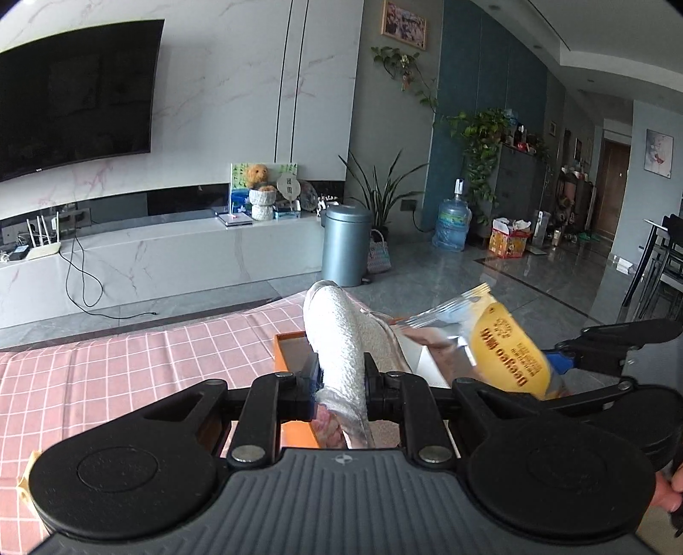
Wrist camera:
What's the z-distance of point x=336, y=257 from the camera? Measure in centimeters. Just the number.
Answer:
165.2
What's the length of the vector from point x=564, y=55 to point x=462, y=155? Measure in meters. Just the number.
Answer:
2.167
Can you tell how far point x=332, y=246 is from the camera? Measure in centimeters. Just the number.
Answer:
163.6
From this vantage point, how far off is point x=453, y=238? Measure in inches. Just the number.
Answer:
95.4
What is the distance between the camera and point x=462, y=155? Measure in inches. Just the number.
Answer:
94.7
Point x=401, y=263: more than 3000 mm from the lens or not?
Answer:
Nope
